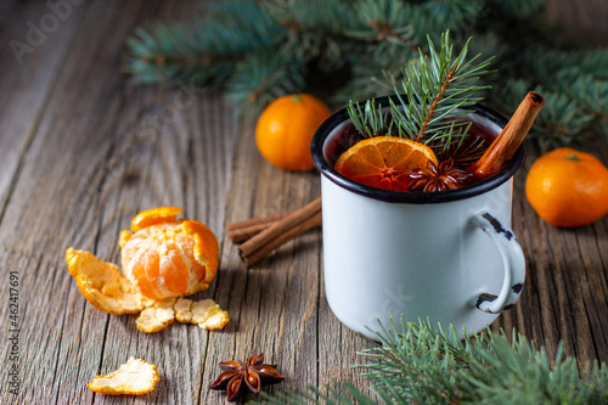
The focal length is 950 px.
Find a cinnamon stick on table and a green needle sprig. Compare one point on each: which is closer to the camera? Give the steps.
Cinnamon stick on table: at (275, 230), depth: about 47.7 cm
Green needle sprig: at (429, 101), depth: about 40.1 cm
Comparison: 40.1 < 47.7
Closer to the camera: green needle sprig
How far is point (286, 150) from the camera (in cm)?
52.2
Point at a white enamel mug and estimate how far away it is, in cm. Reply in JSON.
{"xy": [416, 245], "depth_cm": 38.3}
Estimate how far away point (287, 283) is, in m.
0.461
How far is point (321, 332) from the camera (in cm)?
43.1
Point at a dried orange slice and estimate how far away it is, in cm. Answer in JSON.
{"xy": [384, 162], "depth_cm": 39.8}
